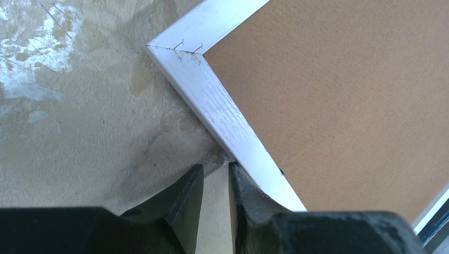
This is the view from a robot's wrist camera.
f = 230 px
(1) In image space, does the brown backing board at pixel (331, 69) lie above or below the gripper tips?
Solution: In the camera image, the brown backing board at pixel (331, 69) is above the gripper tips.
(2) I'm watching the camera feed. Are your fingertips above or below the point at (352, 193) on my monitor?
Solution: In the photo, the fingertips are above the point at (352, 193).
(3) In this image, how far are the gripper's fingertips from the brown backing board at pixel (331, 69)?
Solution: I estimate 4.1 inches.
